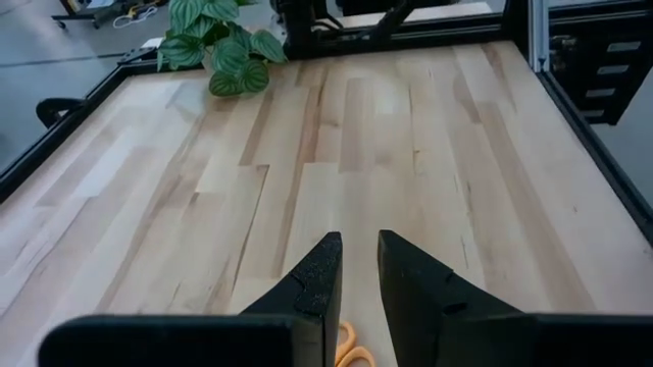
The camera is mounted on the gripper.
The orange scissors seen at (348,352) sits 0.176 m from the gripper's fingertips.
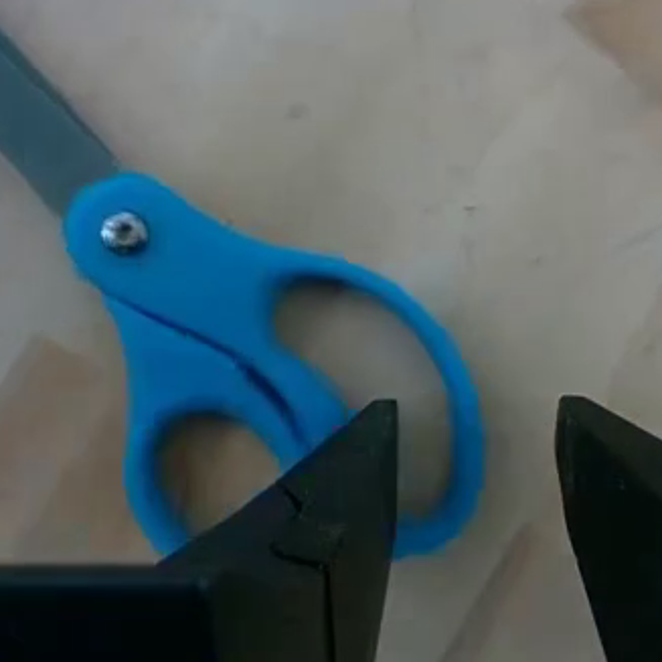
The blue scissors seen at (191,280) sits 0.051 m from the gripper's fingertips.
